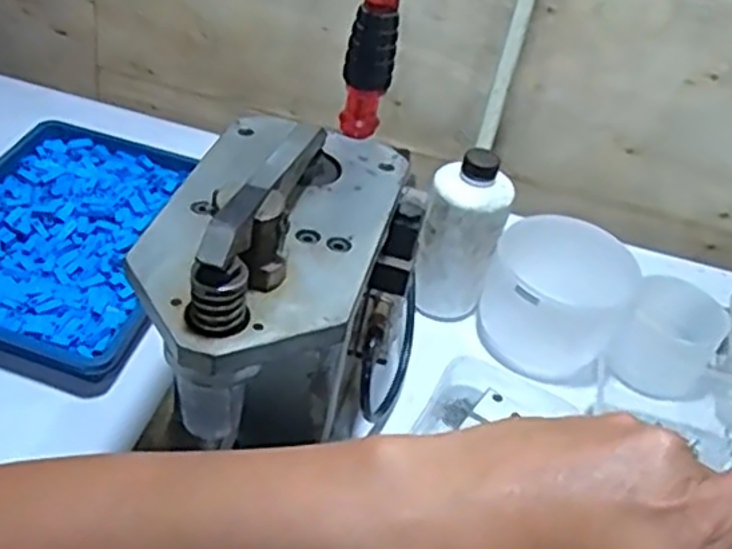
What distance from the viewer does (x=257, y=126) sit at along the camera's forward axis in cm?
59.0

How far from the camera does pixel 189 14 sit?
1011 millimetres

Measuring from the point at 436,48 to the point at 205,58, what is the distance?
0.308 m

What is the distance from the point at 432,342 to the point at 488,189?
0.501 feet

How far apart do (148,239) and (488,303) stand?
0.392m

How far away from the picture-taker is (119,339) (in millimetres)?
667

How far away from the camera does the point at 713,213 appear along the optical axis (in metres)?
1.032

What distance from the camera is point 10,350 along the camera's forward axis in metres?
0.644

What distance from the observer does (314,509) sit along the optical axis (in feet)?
0.940

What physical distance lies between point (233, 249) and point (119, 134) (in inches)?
22.05

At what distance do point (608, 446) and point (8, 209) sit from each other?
2.147 feet

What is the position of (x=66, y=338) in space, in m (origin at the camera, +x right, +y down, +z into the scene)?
(-0.255, 0.055, 0.663)

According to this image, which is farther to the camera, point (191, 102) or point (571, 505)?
point (191, 102)

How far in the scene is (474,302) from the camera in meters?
0.790

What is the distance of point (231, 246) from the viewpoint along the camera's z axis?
15.75 inches

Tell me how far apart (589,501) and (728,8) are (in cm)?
75.1

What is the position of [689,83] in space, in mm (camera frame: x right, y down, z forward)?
(347, -207, 932)

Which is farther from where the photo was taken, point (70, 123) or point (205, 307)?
point (70, 123)

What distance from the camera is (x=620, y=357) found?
74.4 centimetres

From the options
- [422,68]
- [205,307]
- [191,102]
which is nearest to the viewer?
[205,307]

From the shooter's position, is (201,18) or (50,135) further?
(201,18)

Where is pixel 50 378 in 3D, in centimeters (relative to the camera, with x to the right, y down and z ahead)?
(-26.2, 8.6, 64.3)

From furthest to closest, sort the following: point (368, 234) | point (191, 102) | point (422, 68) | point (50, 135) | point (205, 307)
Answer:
point (191, 102), point (422, 68), point (50, 135), point (368, 234), point (205, 307)
